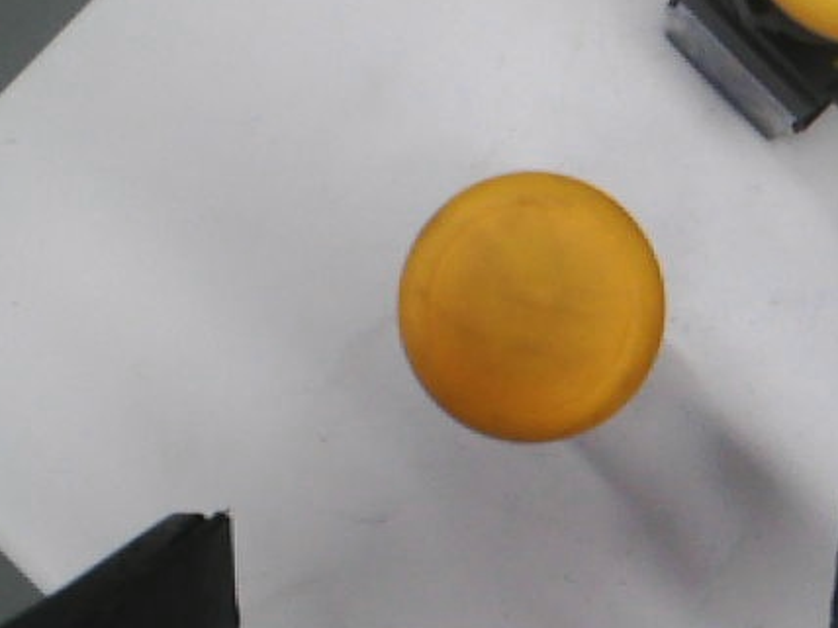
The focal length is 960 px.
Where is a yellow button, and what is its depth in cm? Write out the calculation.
Position in the image: (529, 298)
Opposite edges: (531, 173), (531, 441)
Span in pixels = 441 - 173 = 268 px
Real span: about 3.8 cm
Distance = focal length * real span / span in pixels = 960 * 3.8 / 268 = 13.6 cm
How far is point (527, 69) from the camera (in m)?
0.206
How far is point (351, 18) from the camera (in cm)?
20.6
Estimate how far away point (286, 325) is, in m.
0.209
